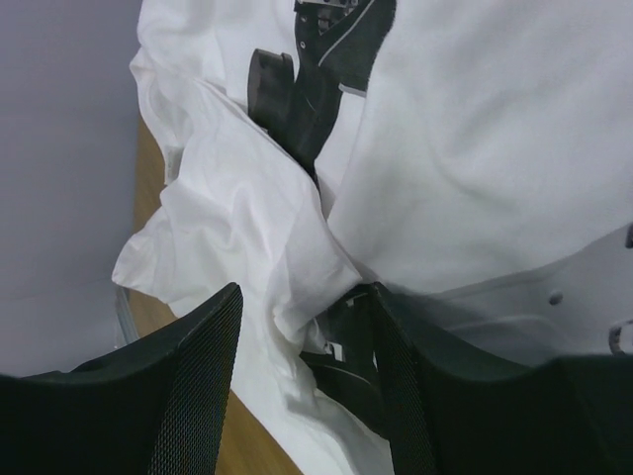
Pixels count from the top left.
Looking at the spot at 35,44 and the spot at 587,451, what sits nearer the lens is the spot at 587,451.
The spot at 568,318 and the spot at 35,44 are 48 centimetres apart.
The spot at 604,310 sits 9 centimetres from the camera.
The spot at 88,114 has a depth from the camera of 43 centimetres.
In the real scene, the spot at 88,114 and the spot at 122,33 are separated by 10 centimetres, point to point.
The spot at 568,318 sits 10 centimetres from the camera.
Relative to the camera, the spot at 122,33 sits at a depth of 40 centimetres.
